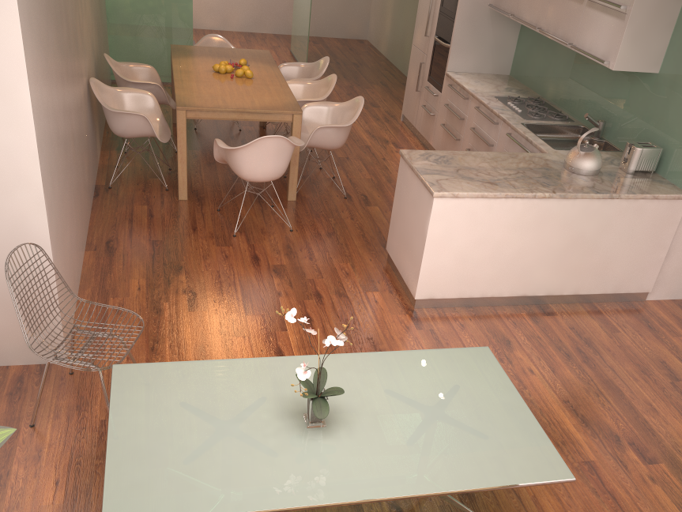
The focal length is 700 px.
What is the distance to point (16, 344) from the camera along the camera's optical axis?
3868 millimetres

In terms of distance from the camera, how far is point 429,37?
25.7 feet

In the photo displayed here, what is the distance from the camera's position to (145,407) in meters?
2.92

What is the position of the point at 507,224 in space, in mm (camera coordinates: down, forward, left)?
(-207, 4727, -1122)

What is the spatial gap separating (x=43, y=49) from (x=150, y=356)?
1759mm

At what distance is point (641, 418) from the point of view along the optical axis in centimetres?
410

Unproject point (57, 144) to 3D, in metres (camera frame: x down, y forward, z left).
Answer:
(-0.63, 4.05, 1.61)

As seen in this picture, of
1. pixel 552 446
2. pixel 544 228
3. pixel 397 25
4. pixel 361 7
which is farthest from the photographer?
pixel 361 7

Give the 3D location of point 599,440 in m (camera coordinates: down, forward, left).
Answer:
(1.05, 3.88, -1.47)

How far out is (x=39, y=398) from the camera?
347 centimetres

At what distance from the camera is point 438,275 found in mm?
4804

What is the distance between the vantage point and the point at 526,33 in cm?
719

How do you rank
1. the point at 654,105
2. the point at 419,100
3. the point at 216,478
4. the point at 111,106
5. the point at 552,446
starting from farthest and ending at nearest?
1. the point at 419,100
2. the point at 111,106
3. the point at 654,105
4. the point at 552,446
5. the point at 216,478

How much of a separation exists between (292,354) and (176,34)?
5.83 m

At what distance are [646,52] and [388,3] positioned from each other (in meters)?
7.02

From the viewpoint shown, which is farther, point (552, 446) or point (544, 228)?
point (544, 228)

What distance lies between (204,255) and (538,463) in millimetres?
3170

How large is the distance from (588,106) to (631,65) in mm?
944

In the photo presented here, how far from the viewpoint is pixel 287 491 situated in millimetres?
2590

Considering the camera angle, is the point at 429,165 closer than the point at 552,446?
No

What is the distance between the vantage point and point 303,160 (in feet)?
23.8

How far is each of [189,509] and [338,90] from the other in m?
7.87

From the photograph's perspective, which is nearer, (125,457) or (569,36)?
(125,457)
